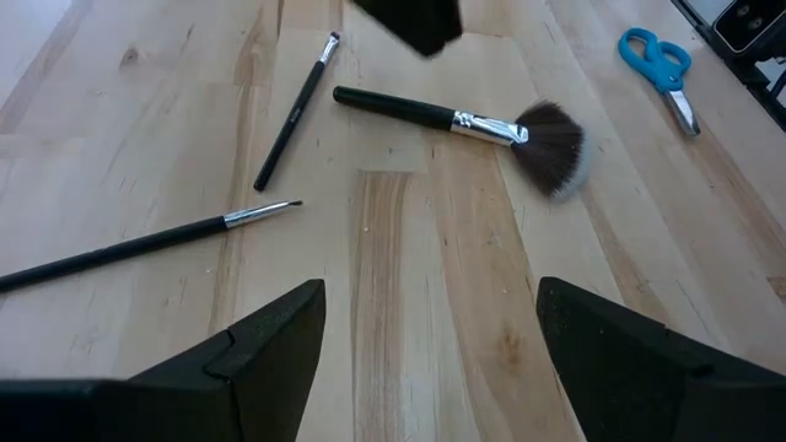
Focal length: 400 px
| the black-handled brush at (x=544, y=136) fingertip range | 15.3cm |
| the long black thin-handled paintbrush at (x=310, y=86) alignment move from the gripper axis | left: 6.1cm and up: 5.2cm |
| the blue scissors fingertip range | 29.3cm |
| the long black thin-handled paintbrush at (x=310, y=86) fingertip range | 17.0cm |
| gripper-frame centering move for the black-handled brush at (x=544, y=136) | right: 7.3cm and up: 2.6cm |
